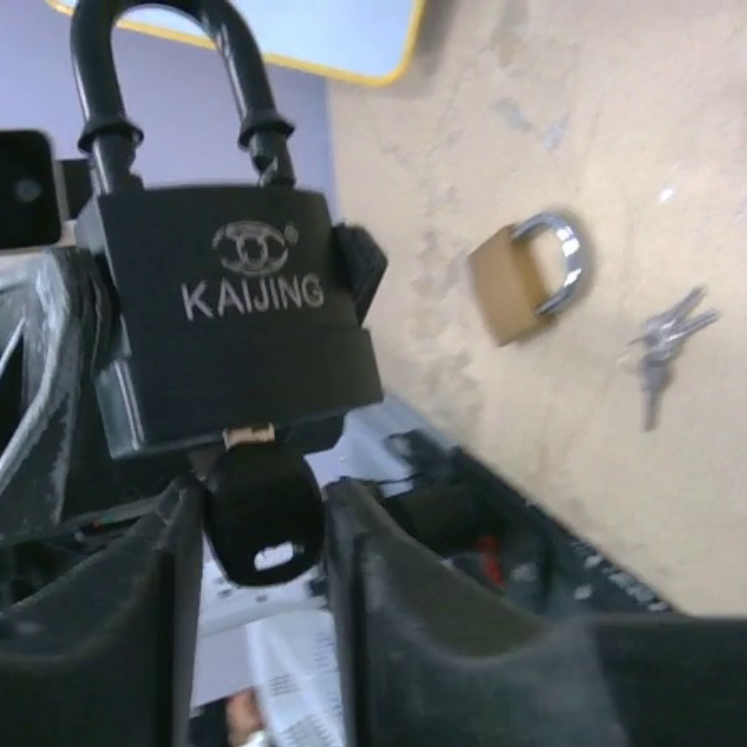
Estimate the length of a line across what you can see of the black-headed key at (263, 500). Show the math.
True size ≈ 2.9 cm
Edges: (260, 445), (268, 585)
Apparent size = √((268 - 260)² + (585 - 445)²) = 140 px
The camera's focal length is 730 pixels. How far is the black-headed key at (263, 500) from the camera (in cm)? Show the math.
Distance from the camera = focal length · true size / apparent size = 730 · 2.9 / 140 = 15.1 cm
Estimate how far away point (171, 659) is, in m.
0.116
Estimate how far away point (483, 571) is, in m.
0.582
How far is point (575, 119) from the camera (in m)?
0.387
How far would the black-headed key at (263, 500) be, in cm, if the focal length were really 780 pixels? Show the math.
Distance from the camera = focal length · true size / apparent size = 780 · 2.9 / 140 = 16.2 cm
